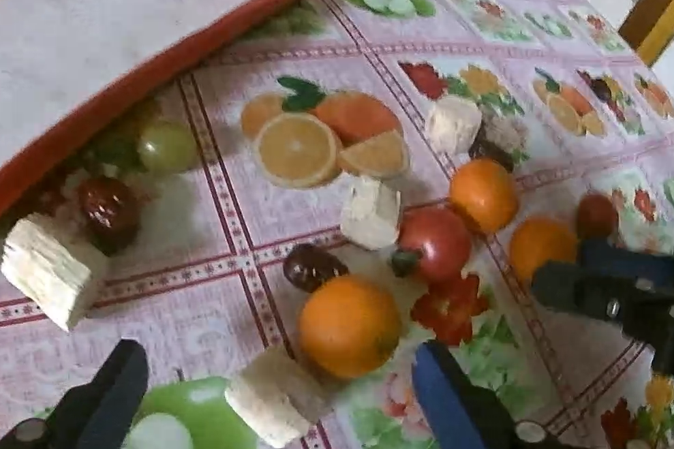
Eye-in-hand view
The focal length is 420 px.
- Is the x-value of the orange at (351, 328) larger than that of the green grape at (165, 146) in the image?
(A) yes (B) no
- (A) yes
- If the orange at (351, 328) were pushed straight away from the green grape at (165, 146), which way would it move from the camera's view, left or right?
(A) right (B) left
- (A) right
